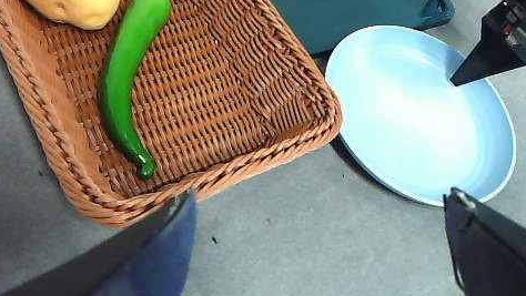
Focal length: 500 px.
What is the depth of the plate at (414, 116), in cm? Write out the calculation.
Actual size ≈ 19.6 cm
Edge pixels: (342, 41), (495, 194)
Size in the image = √((495 − 342)² + (194 − 41)²) = 216 px
Distance from the camera = focal length × actual size / size in the image = 500 × 19.6 / 216 = 45.4 cm
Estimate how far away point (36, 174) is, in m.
0.34
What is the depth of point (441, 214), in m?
0.44
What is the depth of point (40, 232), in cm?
31.9
